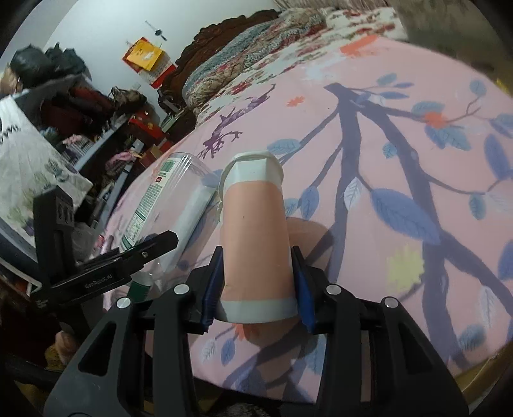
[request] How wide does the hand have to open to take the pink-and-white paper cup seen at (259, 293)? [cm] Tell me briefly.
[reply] The pink-and-white paper cup seen at (259, 293) measures 4cm across.
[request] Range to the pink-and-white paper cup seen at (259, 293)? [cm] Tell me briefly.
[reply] The distance from the camera to the pink-and-white paper cup seen at (259, 293) is 8cm.
